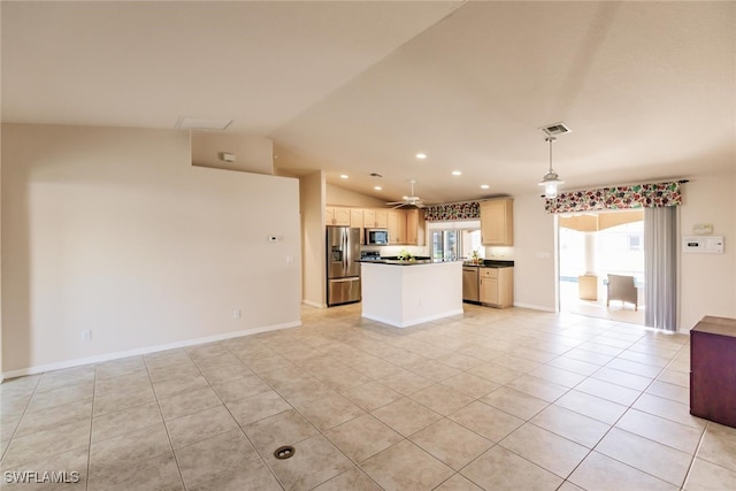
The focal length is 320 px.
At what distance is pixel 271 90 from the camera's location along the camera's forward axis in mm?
3439

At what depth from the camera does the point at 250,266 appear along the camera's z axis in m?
5.23

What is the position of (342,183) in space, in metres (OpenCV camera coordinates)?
(-0.65, -1.56, 8.12)

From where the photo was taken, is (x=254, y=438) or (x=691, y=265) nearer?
(x=254, y=438)

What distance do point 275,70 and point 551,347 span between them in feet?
15.7

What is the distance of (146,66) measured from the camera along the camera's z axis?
2.65 meters

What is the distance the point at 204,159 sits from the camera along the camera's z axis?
201 inches

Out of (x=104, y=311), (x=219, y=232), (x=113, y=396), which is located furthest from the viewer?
(x=219, y=232)

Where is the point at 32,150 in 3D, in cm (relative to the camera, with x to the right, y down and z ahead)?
(-385, -110, 372)

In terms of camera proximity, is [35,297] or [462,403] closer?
[462,403]

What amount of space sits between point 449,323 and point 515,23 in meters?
4.59

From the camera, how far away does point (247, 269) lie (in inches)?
205

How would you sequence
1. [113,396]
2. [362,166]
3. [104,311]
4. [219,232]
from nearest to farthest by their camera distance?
[113,396]
[104,311]
[219,232]
[362,166]

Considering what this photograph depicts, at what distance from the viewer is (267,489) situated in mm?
1960

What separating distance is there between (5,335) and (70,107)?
2.63 meters

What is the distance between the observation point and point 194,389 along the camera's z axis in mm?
3324

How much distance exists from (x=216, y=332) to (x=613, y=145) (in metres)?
6.03

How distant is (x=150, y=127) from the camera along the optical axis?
4.29 meters

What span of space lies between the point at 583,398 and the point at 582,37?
307 cm

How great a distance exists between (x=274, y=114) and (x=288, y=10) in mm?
2270

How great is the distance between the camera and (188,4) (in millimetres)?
1958

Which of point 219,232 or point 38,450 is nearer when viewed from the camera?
point 38,450

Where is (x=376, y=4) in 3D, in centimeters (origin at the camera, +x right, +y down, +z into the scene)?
(6, -156, 209)
